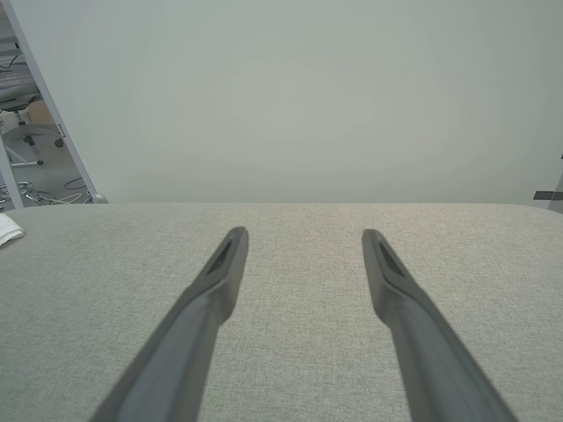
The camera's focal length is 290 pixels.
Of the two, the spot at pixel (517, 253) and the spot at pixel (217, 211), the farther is the spot at pixel (217, 211).
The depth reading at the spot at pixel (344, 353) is 24 cm.
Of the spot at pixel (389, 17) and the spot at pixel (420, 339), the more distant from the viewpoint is the spot at pixel (389, 17).
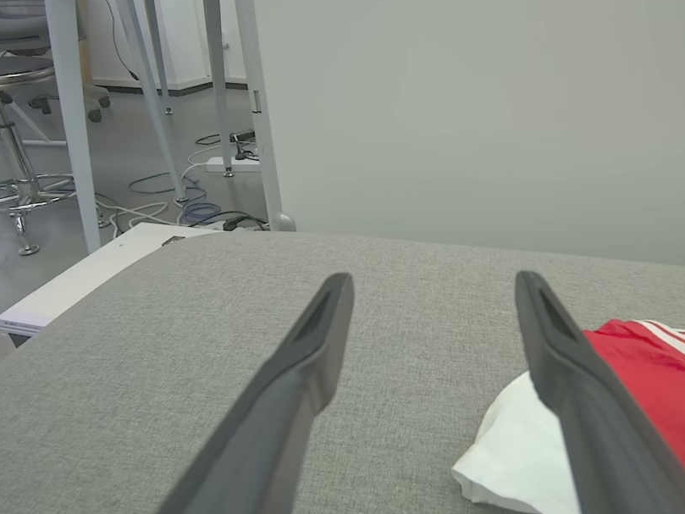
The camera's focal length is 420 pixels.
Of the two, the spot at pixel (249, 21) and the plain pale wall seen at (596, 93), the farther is the spot at pixel (249, 21).
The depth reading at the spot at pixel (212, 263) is 44 cm.
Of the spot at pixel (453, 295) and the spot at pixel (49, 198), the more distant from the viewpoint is the spot at pixel (49, 198).
